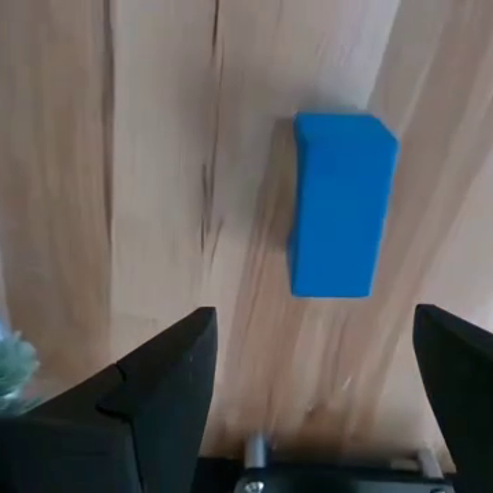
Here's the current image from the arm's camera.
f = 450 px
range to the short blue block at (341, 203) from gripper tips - 2.0 in
